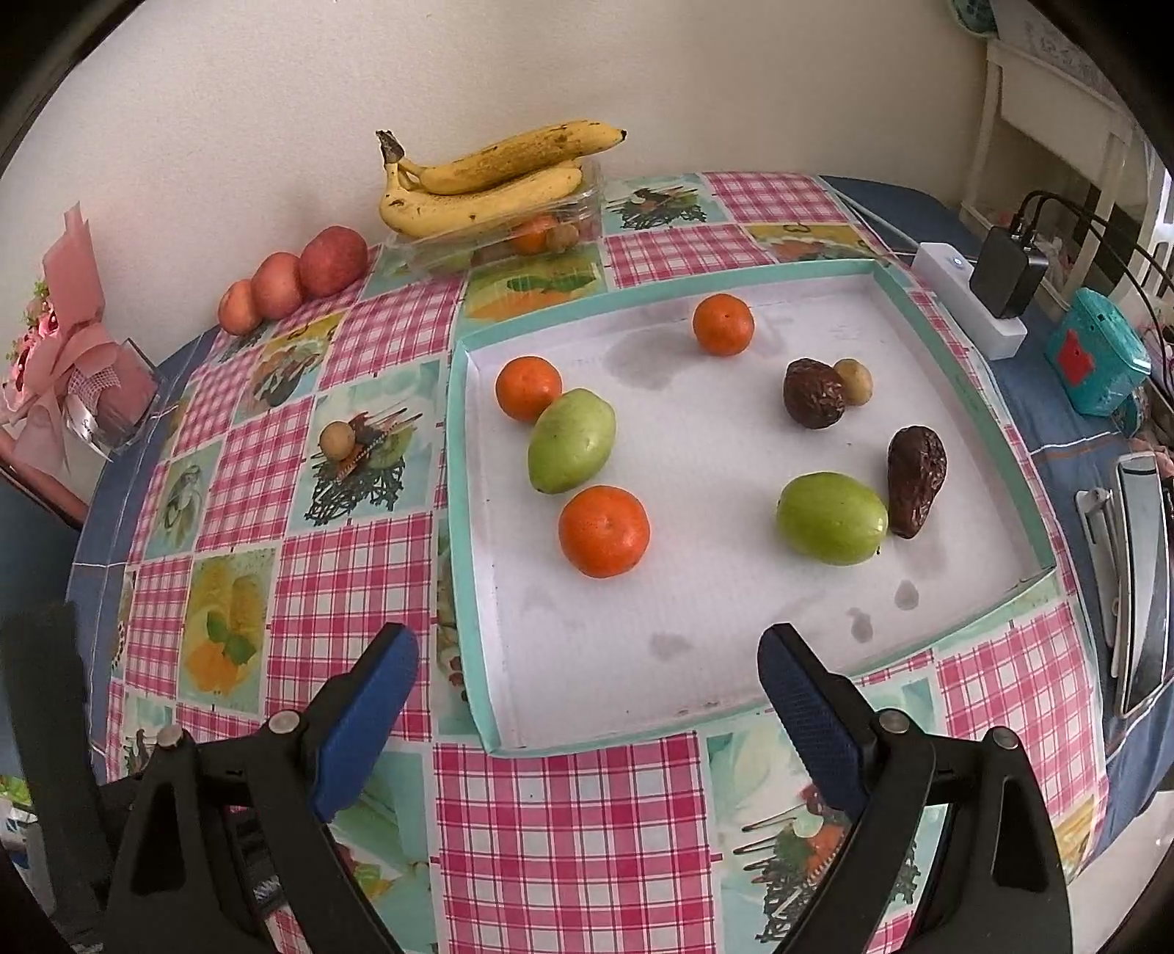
**Question:** The small tan fruit near 858,379 stays put; if you carried the small round brown fruit near 336,439 there, would you move it right or left across the image? Answer in JSON.
**Answer:** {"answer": "right"}

**Question:** The white tray near 569,660 stays where it is. Does the small round brown fruit near 336,439 need to move up or down in the image to get there? Answer in JSON.
**Answer:** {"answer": "down"}

**Question:** So the gripper opens to 0.8 inches. Is the green mango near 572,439 too wide for it? Answer in JSON.
**Answer:** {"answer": true}

**Question:** Which side of the small round brown fruit near 336,439 is the white tray near 569,660 on in the image, left or right? Answer in JSON.
**Answer:** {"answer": "right"}

**Question:** To end up at the small round brown fruit near 336,439, should the green mango be nudged left or right? Answer in JSON.
**Answer:** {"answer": "left"}

**Question:** Against the white tray near 569,660, is the green mango down or up in the picture? Answer in JSON.
**Answer:** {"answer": "up"}

